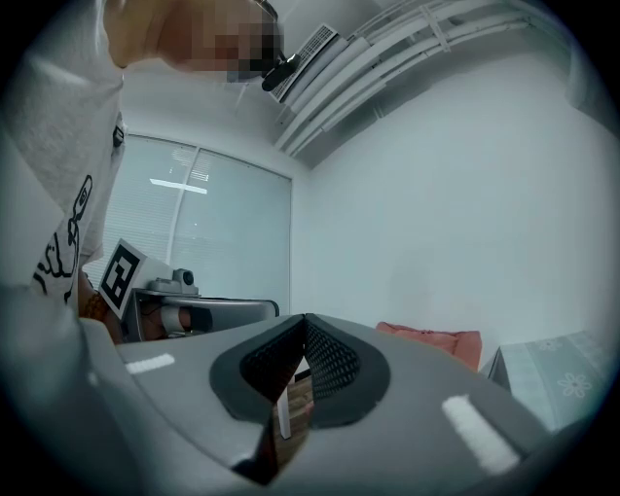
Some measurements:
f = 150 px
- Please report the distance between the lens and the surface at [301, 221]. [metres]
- 1.731 metres
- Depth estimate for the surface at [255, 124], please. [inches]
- 58.3 inches
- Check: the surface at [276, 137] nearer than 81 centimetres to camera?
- No
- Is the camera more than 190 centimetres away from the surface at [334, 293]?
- No
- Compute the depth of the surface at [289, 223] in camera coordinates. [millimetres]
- 1633 millimetres
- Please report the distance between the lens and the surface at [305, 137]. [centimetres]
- 148.2 centimetres
